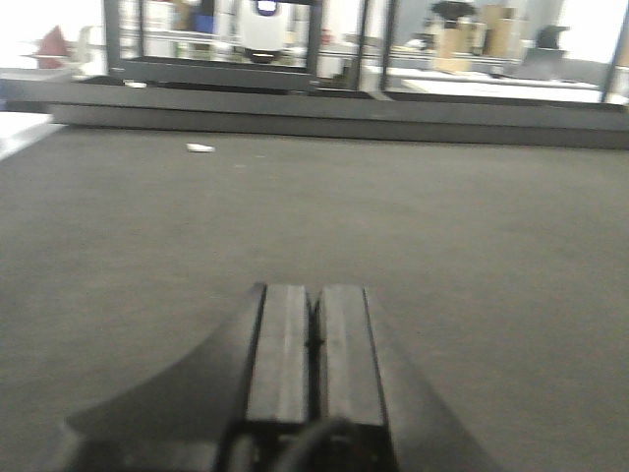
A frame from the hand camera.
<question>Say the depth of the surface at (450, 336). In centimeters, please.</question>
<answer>Approx. 37.8 centimeters</answer>
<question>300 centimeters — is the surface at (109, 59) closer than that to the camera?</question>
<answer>Yes</answer>
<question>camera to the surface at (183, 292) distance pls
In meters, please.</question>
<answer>Approx. 0.412 meters</answer>
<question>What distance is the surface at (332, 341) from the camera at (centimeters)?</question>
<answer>Approx. 9.3 centimeters</answer>
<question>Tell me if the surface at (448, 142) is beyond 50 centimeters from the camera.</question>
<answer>Yes</answer>
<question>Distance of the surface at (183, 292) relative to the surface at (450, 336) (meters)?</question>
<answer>Approx. 0.220 meters</answer>
